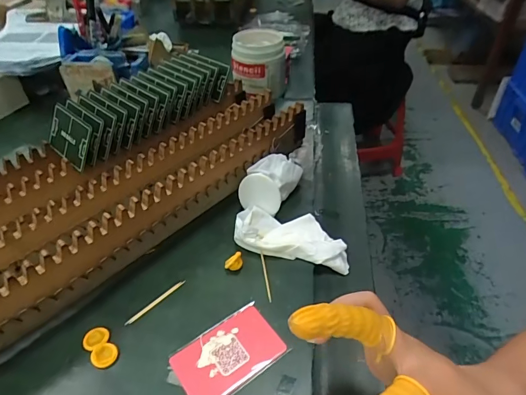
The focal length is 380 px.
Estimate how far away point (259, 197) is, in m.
0.419
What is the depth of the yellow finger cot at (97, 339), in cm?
32.7
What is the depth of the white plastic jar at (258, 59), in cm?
68.5
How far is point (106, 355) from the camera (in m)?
0.312
